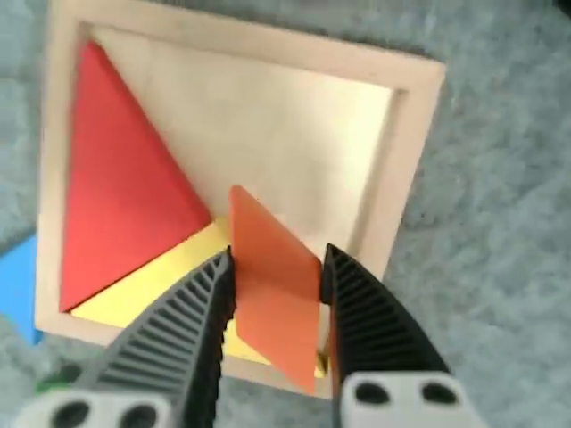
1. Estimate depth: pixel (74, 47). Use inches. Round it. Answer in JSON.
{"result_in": 5}
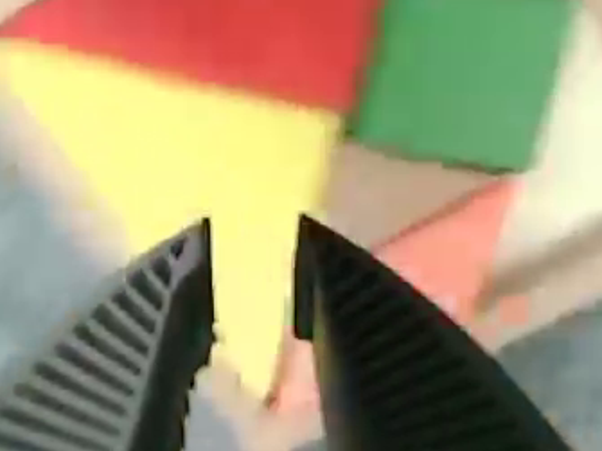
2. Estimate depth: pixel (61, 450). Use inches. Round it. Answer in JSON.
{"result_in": 3}
